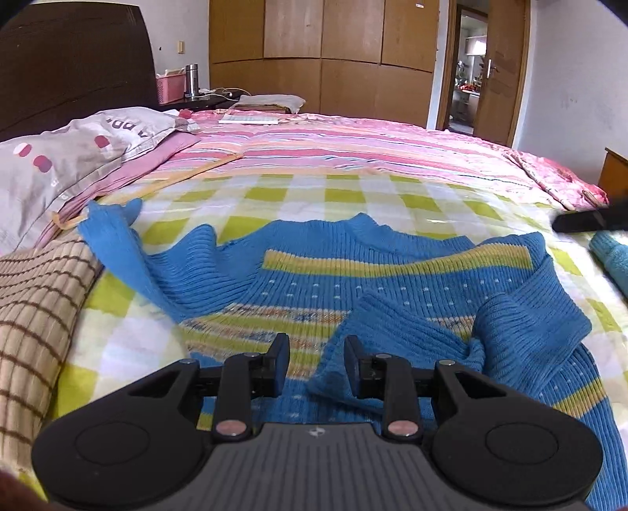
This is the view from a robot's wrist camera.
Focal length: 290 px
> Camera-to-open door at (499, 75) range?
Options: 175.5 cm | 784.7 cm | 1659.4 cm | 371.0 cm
175.5 cm
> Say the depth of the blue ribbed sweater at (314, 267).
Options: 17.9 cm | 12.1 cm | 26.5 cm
26.5 cm
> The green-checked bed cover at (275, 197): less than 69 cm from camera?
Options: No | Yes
Yes
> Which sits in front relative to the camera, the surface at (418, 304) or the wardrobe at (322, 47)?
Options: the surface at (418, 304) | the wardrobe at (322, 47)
the surface at (418, 304)
